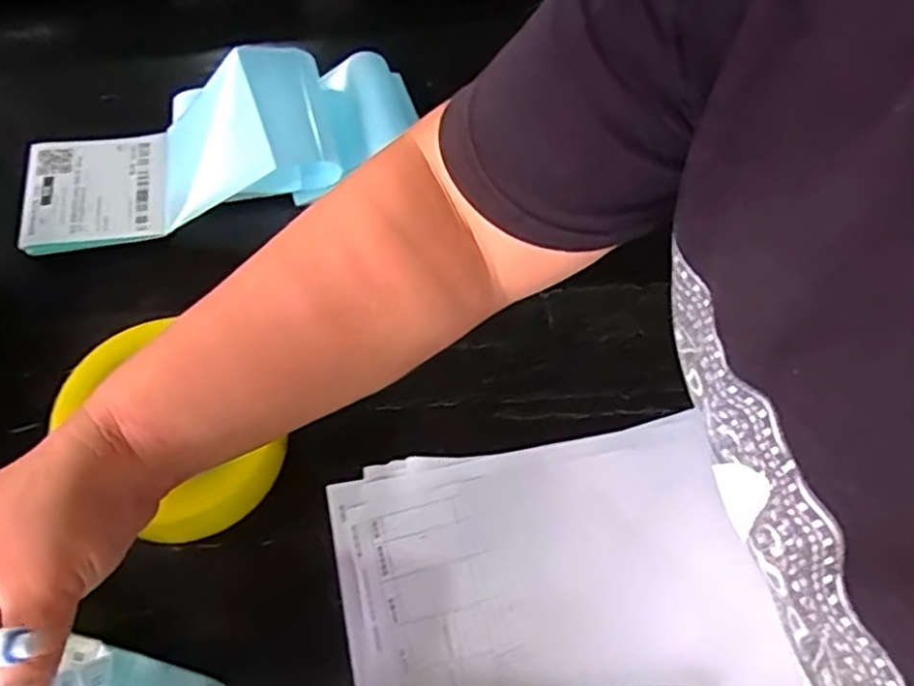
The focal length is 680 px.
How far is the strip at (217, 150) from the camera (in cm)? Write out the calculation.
Opposite edges: (24, 185), (410, 97)
Actual size ≈ 29.1 cm
Size in pixels = √((410 − 24)² + (185 − 97)²) = 396 px
Depth = focal length × actual size / size in pixels = 680 × 29.1 / 396 = 50.0 cm
